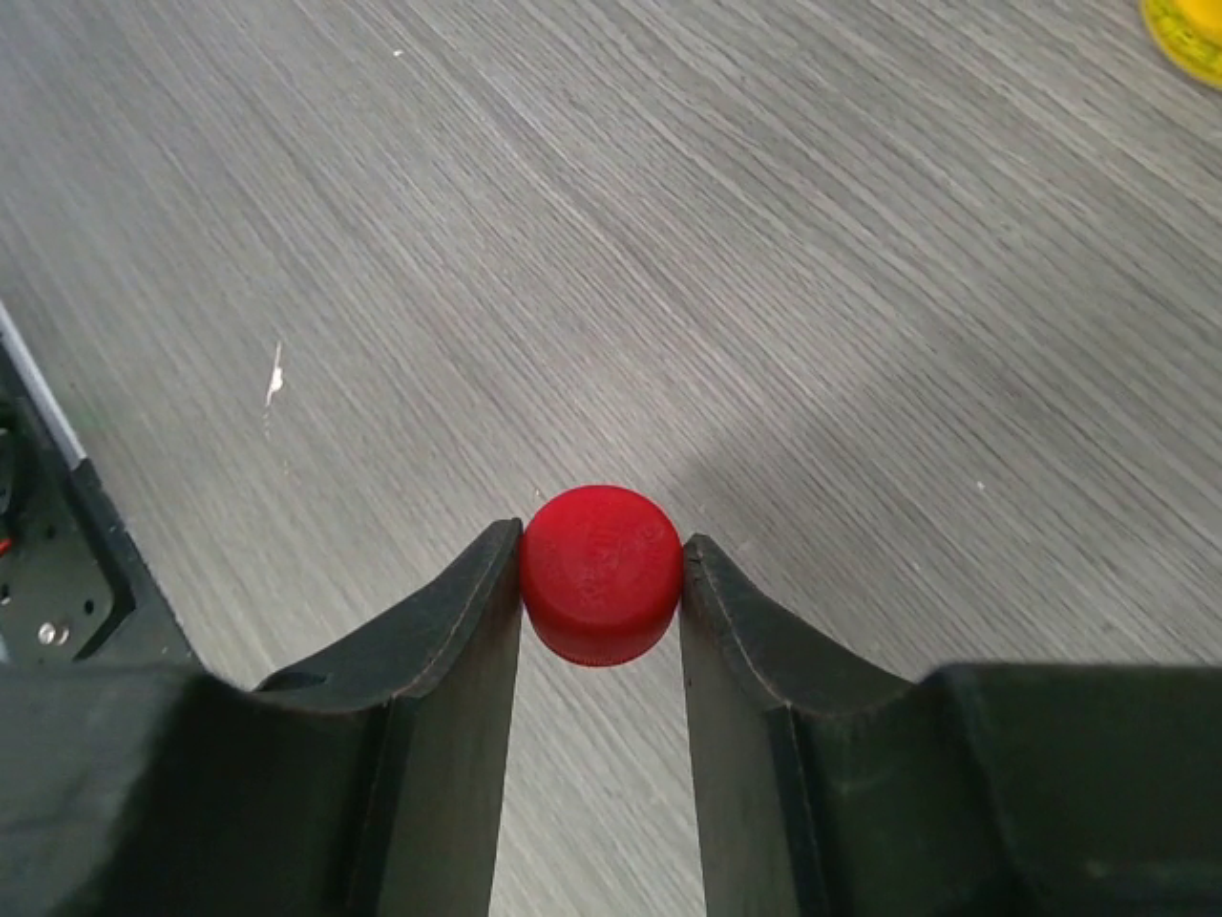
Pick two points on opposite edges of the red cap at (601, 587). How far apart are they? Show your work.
Physical size ≈ 3.2 cm
Opposite edges: (601, 486), (601, 665)
Size in pixels = 665 − 486 = 179 px
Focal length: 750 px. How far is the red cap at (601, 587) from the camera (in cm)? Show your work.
Depth = focal length × physical size / size in pixels = 750 × 3.2 / 179 = 13.4 cm
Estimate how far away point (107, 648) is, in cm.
30.6
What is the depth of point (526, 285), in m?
0.239
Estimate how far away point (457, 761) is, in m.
0.088
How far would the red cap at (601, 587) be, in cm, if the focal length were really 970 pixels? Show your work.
Depth = focal length × physical size / size in pixels = 970 × 3.2 / 179 = 17.3 cm
